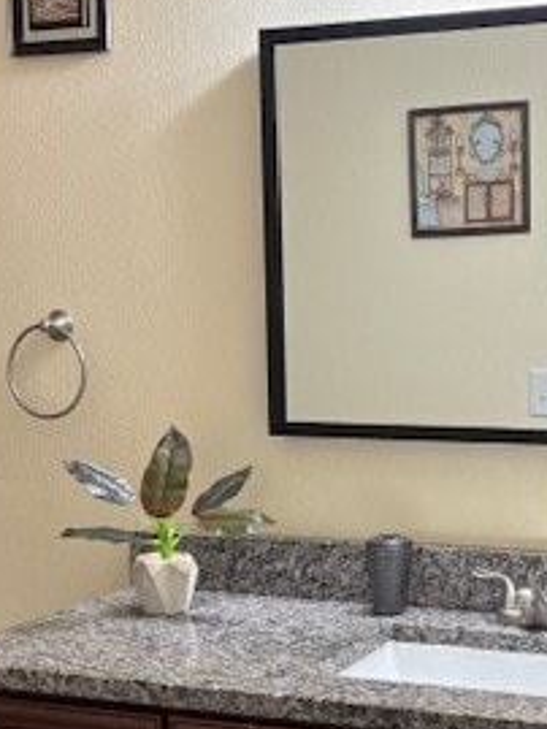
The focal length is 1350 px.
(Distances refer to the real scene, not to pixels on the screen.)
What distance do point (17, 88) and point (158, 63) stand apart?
0.29 m

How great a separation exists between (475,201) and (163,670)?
871 mm

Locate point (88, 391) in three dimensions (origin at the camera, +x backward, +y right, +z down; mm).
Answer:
(-2472, -330, 51)

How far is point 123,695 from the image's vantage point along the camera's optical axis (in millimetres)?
1763

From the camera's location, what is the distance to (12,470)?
2554 millimetres

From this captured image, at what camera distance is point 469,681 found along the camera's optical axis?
6.44 ft

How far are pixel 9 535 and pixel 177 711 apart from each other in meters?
0.91

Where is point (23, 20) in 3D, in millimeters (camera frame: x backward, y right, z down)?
(-2486, -435, -599)

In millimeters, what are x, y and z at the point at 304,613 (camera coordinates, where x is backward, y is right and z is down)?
(-2135, 49, 397)

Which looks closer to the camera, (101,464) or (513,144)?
(513,144)

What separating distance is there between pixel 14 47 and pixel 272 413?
31.8 inches

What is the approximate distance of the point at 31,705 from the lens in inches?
72.3

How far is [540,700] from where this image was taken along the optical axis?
1.62m

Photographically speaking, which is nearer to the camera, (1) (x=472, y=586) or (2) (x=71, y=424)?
(1) (x=472, y=586)

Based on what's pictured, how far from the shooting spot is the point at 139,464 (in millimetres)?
2431

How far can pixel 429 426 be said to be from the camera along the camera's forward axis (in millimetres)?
2173

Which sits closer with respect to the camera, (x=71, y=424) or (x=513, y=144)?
(x=513, y=144)

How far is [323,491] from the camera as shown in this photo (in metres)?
2.28

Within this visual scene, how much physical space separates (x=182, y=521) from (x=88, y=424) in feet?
0.88

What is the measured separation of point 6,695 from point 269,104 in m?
1.03

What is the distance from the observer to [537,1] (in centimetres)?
209
